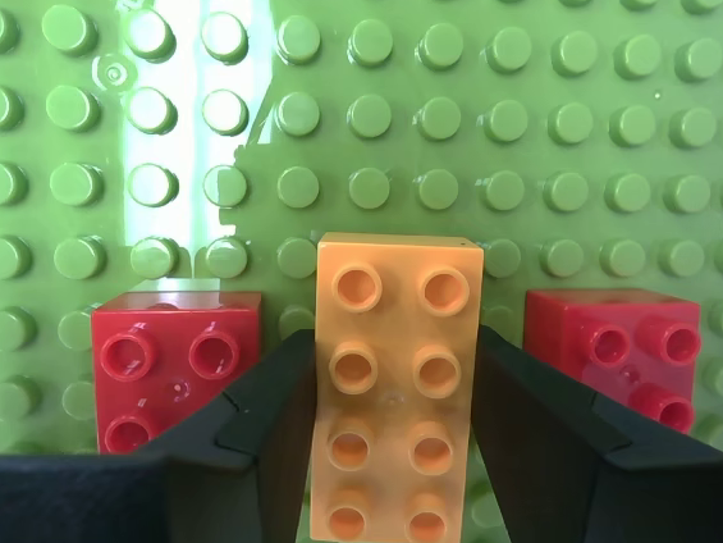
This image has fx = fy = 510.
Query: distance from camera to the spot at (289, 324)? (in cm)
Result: 12.0 cm
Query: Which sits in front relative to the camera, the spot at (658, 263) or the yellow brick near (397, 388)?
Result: The yellow brick near (397, 388)
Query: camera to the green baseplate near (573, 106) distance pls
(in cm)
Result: 11.9 cm
